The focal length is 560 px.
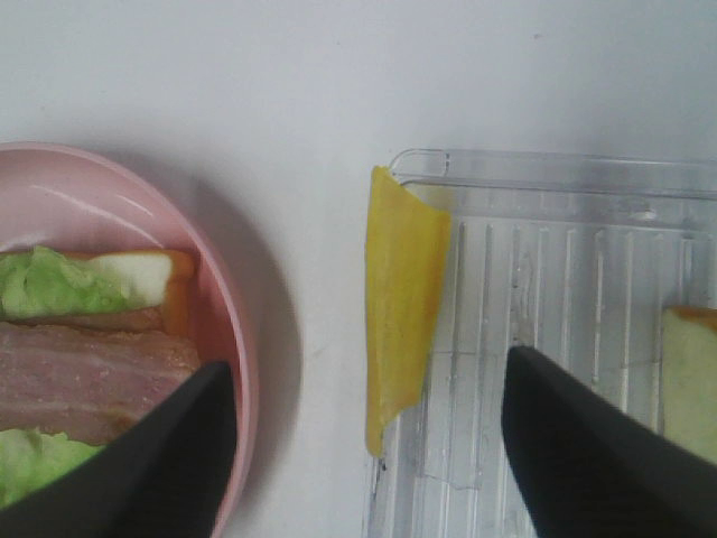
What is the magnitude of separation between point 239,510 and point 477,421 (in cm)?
10.8

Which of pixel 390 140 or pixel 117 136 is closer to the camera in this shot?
pixel 390 140

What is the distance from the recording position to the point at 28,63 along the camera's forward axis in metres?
0.271

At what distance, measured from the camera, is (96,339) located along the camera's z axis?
21.6 cm

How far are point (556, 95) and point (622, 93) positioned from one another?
2.5 centimetres

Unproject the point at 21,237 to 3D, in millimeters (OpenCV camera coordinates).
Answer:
(-152, -5, 256)

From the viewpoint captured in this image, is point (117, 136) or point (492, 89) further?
point (117, 136)

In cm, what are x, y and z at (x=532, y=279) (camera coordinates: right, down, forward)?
(7.0, 1.2, 22.7)

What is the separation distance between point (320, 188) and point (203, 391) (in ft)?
0.499

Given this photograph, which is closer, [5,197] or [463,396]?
[463,396]

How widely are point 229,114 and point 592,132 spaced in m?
0.154

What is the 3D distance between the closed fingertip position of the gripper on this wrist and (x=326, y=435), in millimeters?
127

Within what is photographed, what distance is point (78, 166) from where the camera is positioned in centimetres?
23.5

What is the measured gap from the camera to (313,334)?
24.1 cm

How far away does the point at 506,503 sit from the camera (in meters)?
0.223

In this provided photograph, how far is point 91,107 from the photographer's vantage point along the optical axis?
0.264 meters

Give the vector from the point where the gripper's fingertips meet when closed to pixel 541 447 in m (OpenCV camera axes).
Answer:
(0.032, 0.004, -0.021)

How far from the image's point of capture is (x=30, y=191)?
251 mm

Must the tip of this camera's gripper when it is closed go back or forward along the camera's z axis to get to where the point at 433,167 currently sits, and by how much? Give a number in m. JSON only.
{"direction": "forward", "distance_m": 0.071}

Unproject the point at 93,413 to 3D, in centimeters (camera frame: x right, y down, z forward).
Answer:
(-10.2, 6.3, 21.8)

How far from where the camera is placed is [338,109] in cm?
24.3

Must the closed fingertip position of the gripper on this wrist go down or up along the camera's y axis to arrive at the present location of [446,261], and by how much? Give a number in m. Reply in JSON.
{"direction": "up", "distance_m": 0.026}

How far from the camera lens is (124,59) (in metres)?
0.261

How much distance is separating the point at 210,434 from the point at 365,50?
0.187m

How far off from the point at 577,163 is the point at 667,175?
0.109ft
